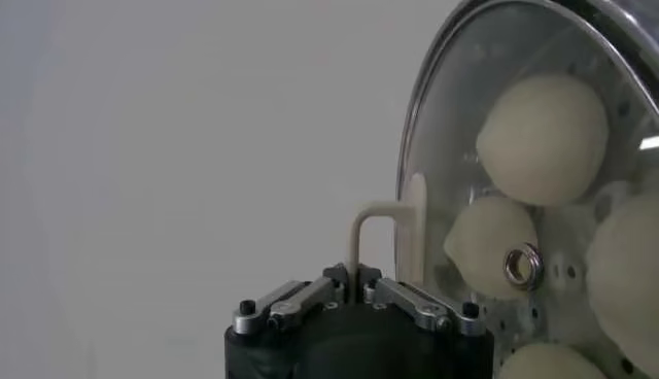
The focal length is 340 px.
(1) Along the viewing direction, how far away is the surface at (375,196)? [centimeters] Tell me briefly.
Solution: In this image, the depth of the surface at (375,196) is roughly 49.4 centimeters.
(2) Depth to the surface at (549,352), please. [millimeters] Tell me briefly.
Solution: The surface at (549,352) sits 190 millimeters from the camera.
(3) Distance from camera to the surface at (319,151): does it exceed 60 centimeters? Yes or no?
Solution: no
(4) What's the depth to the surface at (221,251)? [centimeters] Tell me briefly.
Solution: In camera coordinates, the surface at (221,251) has a depth of 47.6 centimeters.
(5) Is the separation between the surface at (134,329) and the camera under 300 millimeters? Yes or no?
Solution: no
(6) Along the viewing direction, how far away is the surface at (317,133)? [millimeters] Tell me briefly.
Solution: The surface at (317,133) is at a depth of 486 millimeters.
